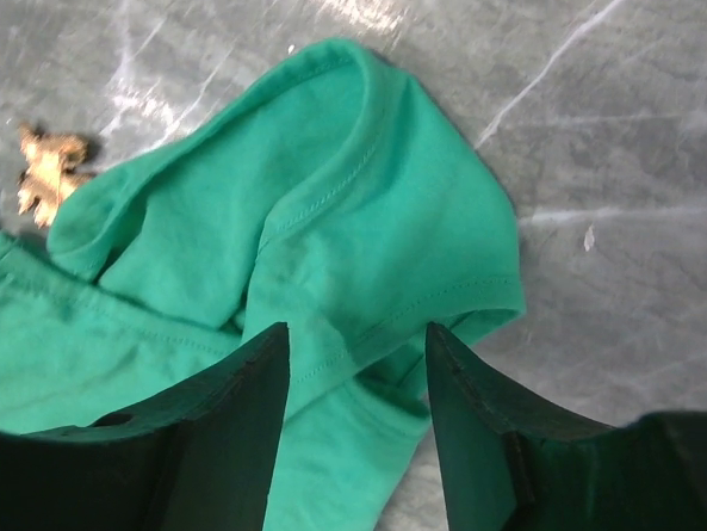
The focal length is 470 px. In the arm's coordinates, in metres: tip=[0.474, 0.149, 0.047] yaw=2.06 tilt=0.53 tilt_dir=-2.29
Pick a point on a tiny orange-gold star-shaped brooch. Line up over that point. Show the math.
Tiny orange-gold star-shaped brooch: pixel (49, 179)
Spot straight below the gripper: (365, 316)
Gap right in the picture: about -0.128 m
Gap up in the picture: about 0.041 m
Picture right, in the arm's axes = (cos(yaw), sin(yaw)) = (cos(2.06), sin(2.06)) = (-0.470, 0.883)
Picture up, in the arm's axes = (-sin(yaw), cos(yaw)) = (-0.883, -0.470)
Move = gap right * picture right + gap up * picture up = -0.128 * (-0.470, 0.883) + 0.041 * (-0.883, -0.470) = (0.024, -0.132) m
Target = tip + move = (0.474, 0.149) + (0.024, -0.132) = (0.498, 0.017) m
Length of the move = sqrt(0.024^2 + (-0.132)^2) = 0.134 m
Lined up before the move (within 0.02 m)? 0.134 >= 0.02, so no
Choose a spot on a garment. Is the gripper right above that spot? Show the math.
Garment: pixel (330, 209)
Spot straight below the gripper: (365, 316)
Gap right in the picture: about -0.011 m
Gap up in the picture: about 0.037 m
Picture right, in the arm's axes = (cos(yaw), sin(yaw)) = (cos(2.06), sin(2.06)) = (-0.470, 0.883)
Picture up, in the arm's axes = (-sin(yaw), cos(yaw)) = (-0.883, -0.470)
Move = gap right * picture right + gap up * picture up = -0.011 * (-0.470, 0.883) + 0.037 * (-0.883, -0.470) = (-0.028, -0.027) m
Target = tip + move = (0.474, 0.149) + (-0.028, -0.027) = (0.446, 0.122) m
Length of the move = sqrt((-0.028)^2 + (-0.027)^2) = 0.039 m
Lined up (within 0.02 m)? 0.039 >= 0.02, so no
